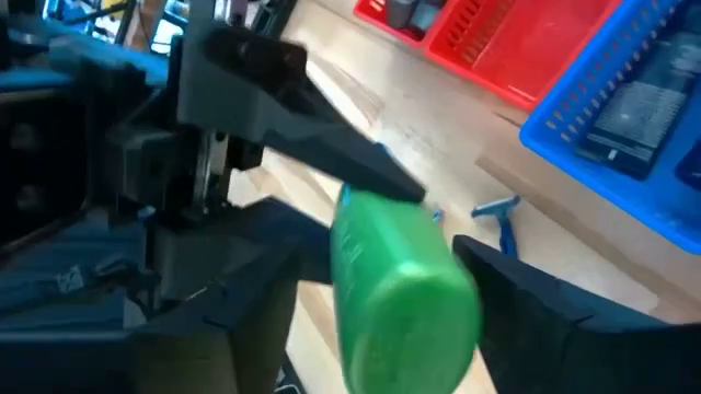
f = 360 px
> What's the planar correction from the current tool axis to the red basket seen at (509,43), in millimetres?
125 to the right, 71 up
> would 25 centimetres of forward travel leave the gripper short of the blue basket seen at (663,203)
No
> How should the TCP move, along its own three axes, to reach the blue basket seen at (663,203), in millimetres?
182 to the right, 25 down, 106 forward
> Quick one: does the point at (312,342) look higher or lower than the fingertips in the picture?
Lower
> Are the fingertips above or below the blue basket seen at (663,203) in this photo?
Below
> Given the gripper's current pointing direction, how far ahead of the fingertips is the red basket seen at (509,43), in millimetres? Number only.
231
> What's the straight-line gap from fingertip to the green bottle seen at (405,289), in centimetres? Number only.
4.1
